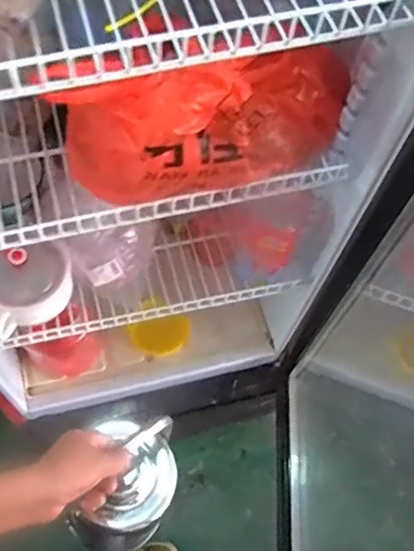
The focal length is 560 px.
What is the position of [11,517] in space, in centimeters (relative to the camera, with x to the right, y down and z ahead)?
(-18.4, 22.9, 50.6)

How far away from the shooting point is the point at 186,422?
4.098 ft

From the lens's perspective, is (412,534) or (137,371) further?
(412,534)

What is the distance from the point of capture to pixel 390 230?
26.41 inches

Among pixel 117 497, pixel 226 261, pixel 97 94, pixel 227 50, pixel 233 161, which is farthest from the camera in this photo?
pixel 226 261

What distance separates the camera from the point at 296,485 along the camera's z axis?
1100 millimetres

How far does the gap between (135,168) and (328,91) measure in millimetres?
245

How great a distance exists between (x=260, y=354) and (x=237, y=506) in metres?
0.495

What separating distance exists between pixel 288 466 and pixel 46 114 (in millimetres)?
806

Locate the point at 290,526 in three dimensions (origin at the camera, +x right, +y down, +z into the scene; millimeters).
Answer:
(157, 481, 1076)

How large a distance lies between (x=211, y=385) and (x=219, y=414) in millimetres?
81

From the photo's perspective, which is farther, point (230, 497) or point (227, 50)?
point (230, 497)

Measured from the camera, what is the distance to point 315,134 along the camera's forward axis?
0.673 metres

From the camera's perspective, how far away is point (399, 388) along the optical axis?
3.949 feet

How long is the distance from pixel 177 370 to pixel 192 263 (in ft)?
1.139

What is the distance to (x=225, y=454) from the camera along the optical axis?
1.518 meters

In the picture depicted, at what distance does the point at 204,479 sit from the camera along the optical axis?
1.503m

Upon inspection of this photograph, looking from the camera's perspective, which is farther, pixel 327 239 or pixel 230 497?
pixel 230 497

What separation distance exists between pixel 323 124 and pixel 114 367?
2.358 ft

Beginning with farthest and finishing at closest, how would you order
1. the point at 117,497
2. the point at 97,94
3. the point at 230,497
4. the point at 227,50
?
the point at 230,497
the point at 117,497
the point at 97,94
the point at 227,50

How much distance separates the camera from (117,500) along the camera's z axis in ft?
2.254

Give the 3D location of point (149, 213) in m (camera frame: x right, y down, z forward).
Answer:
(-0.066, -0.069, 0.631)

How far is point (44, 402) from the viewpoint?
3.770 feet
